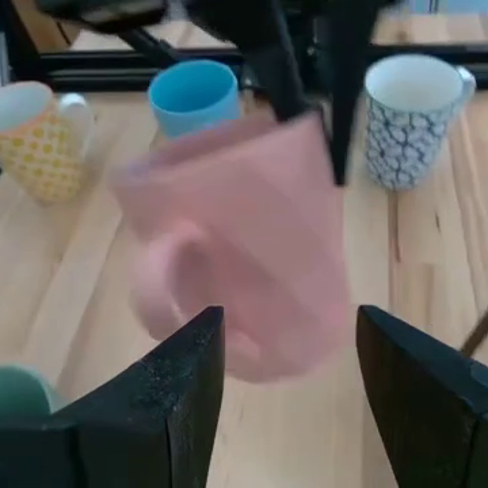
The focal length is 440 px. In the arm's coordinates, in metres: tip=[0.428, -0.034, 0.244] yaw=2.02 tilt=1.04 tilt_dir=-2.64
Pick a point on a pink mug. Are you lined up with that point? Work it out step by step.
Pink mug: at (246, 251)
Where the gripper would land if lowered vertically: below the picture
Offset right in the picture ≈ -0.016 m
Offset up in the picture ≈ 0.036 m
Picture right, in the arm's axes = (cos(yaw), sin(yaw)) = (cos(2.02), sin(2.02)) = (-0.434, 0.901)
Picture up, in the arm's axes = (-sin(yaw), cos(yaw)) = (-0.901, -0.434)
Move = offset right × picture right + offset up × picture up = -0.016 × (-0.434, 0.901) + 0.036 × (-0.901, -0.434) = (-0.025, -0.030) m
New position = tip + move = (0.428, -0.034) + (-0.025, -0.030) = (0.403, -0.064) m
Distance to move = √((-0.025)² + (-0.030)²) = 0.039 m
Lined up (within 0.02 m)? 0.039 ≥ 0.02, so no
